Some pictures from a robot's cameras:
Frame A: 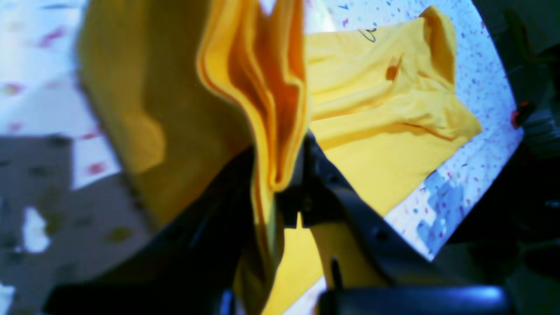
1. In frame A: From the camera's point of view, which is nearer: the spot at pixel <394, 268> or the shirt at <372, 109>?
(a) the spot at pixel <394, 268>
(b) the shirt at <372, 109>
a
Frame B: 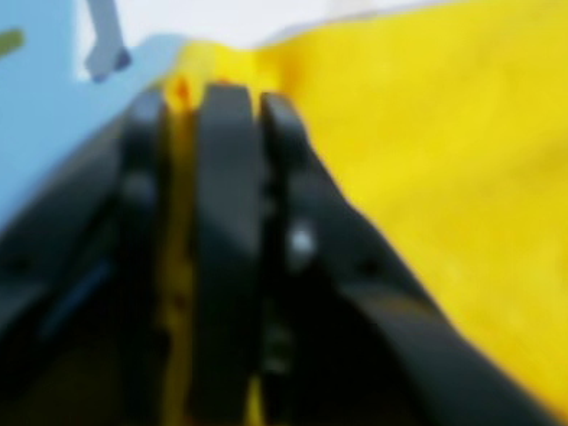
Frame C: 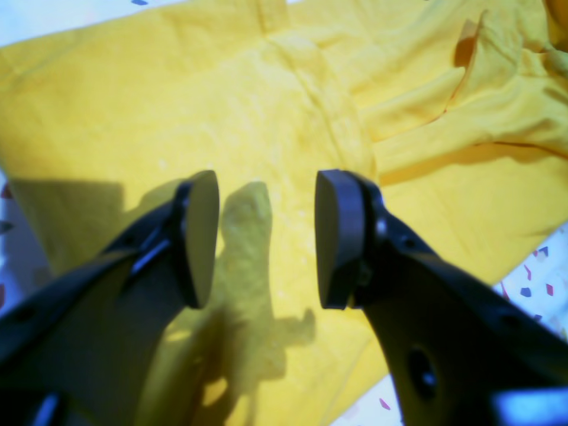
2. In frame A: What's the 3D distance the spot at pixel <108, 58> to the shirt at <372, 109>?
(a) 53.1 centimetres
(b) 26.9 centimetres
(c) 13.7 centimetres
b
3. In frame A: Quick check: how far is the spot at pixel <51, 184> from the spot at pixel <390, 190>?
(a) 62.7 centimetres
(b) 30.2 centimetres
b
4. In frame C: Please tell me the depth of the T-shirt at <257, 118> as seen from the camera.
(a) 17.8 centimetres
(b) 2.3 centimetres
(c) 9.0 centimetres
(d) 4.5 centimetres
a
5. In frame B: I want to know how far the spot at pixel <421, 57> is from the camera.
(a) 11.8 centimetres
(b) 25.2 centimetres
a
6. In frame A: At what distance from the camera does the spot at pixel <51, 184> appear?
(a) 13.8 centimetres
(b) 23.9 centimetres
a
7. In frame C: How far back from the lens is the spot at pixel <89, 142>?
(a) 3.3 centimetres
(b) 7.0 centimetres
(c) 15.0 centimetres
c
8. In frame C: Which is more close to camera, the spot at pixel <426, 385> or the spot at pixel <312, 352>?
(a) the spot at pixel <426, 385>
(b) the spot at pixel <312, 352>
a
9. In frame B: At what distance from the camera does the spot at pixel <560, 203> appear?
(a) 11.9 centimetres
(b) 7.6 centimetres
a
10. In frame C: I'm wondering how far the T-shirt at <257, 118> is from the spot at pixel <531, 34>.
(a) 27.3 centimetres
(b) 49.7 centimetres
a
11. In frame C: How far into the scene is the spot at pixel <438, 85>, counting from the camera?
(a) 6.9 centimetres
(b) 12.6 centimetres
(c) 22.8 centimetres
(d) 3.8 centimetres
c
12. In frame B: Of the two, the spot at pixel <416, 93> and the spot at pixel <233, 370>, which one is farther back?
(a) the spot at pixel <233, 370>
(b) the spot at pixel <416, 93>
b
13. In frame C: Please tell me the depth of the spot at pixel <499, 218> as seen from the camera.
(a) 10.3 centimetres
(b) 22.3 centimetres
b
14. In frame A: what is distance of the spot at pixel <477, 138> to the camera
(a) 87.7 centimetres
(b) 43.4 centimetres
b
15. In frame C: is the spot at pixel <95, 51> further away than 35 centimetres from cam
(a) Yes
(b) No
b
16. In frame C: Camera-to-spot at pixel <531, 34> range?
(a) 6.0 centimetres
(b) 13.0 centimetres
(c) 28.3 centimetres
c
